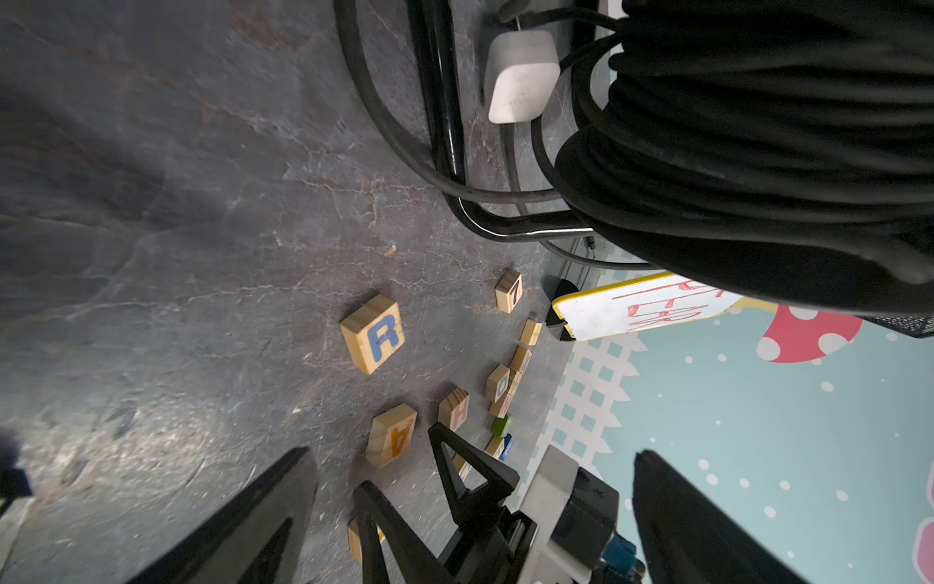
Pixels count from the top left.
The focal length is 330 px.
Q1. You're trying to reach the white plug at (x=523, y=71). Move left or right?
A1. Right.

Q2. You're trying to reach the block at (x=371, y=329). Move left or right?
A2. Left.

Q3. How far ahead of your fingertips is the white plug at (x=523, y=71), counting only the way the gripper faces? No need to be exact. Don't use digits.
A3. Fourteen centimetres.

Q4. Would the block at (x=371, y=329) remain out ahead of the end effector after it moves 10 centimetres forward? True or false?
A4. False.

